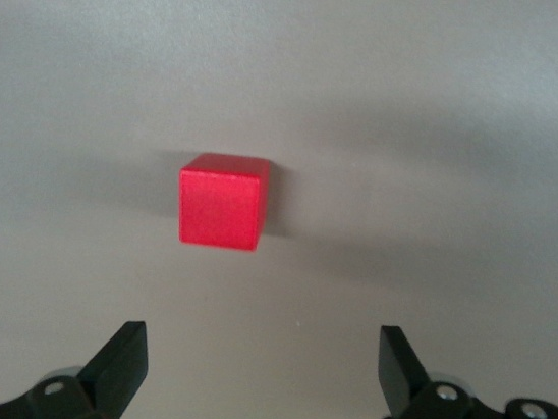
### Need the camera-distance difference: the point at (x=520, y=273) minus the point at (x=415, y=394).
The point at (x=520, y=273) is farther by 6.7 inches.

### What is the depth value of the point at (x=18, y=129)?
Looks like 11.4 inches.

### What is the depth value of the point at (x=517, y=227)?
Around 10.8 inches.

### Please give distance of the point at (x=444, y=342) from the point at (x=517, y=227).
Best guess: 4.1 inches.

